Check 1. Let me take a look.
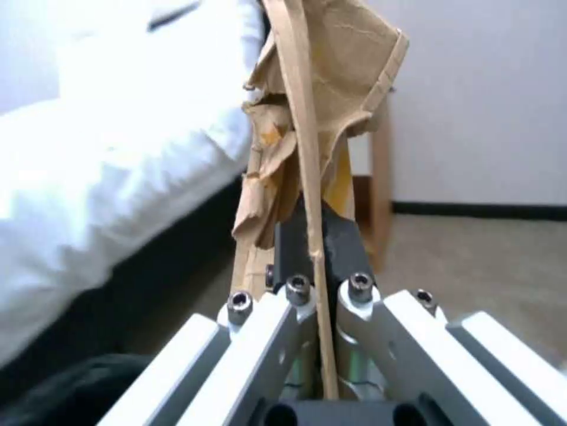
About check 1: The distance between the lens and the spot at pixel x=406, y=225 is 49 inches.
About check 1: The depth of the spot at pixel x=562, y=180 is 40 inches.
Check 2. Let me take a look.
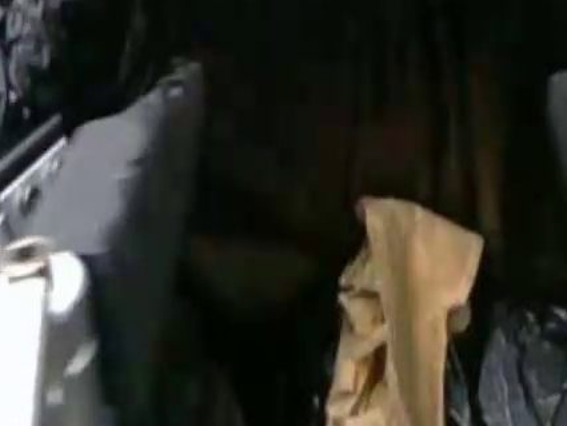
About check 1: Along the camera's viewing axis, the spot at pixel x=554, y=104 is 39 inches out.
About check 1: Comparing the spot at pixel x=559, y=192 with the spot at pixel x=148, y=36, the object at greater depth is the spot at pixel x=148, y=36.
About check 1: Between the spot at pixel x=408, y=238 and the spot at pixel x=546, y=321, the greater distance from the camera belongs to the spot at pixel x=408, y=238.
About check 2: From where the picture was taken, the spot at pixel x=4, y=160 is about 7 inches away.
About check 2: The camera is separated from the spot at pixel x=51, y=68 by 7 inches.
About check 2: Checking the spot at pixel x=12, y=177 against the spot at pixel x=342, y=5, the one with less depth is the spot at pixel x=12, y=177.
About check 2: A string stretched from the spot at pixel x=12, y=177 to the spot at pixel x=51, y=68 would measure 1 inch.
